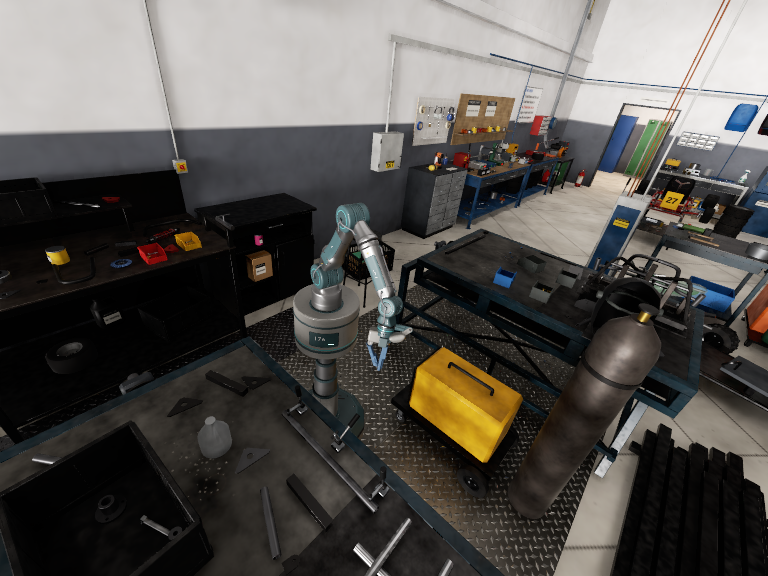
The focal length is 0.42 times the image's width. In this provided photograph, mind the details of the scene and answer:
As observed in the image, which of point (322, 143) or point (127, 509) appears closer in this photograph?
point (127, 509)

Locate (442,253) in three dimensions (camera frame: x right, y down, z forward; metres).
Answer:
(0.476, -0.281, 2.742)

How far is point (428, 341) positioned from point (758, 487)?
2.317 metres

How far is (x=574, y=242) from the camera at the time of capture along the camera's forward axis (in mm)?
5884

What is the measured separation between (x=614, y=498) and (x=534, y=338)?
112.9 centimetres

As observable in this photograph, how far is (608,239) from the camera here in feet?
14.561

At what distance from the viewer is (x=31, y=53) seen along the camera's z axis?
1.968 meters

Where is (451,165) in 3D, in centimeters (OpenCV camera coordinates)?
(109.0, -197.7, 544.3)

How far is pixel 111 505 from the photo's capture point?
3.196ft

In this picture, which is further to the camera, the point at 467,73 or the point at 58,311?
the point at 467,73

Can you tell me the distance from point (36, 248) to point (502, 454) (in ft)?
10.811

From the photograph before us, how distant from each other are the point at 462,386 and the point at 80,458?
5.668ft

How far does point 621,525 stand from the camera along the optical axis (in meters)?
2.021

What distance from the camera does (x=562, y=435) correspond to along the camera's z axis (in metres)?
1.628

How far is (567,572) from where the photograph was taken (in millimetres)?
1793

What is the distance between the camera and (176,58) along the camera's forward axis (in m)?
2.472

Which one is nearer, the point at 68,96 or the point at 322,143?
the point at 68,96

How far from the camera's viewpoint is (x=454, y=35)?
4566 millimetres

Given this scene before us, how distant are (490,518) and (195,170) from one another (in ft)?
11.073

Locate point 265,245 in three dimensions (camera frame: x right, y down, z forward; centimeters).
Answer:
(-110.1, -39.5, 313.2)

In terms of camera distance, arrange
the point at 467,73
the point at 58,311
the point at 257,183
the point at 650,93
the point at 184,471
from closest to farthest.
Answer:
1. the point at 184,471
2. the point at 58,311
3. the point at 257,183
4. the point at 467,73
5. the point at 650,93

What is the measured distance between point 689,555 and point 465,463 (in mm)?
1209

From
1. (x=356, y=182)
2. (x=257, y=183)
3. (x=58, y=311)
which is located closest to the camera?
(x=58, y=311)
